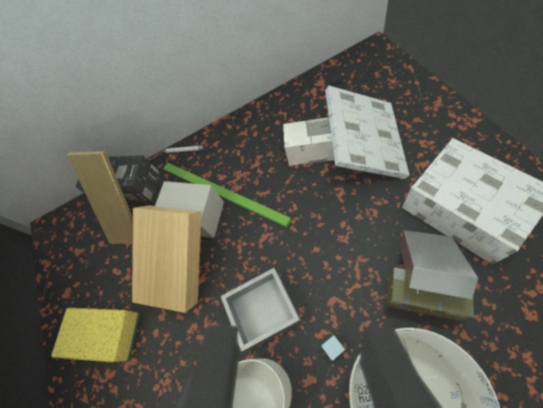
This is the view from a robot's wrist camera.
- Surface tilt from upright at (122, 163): 90°
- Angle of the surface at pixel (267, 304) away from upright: 90°
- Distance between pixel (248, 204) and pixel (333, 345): 0.255 metres
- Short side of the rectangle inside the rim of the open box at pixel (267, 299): 0.068 metres
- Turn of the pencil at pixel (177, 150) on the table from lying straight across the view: 2°
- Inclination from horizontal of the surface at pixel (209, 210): 90°
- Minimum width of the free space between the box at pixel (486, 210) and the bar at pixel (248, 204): 0.177 metres
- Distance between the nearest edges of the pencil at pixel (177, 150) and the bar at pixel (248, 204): 0.029 metres
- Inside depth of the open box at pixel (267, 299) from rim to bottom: 0.030 metres
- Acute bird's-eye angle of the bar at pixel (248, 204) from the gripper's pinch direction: 29°
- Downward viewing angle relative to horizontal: 62°
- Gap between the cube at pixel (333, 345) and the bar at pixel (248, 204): 0.177 metres
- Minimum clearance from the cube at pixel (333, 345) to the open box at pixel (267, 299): 0.041 metres
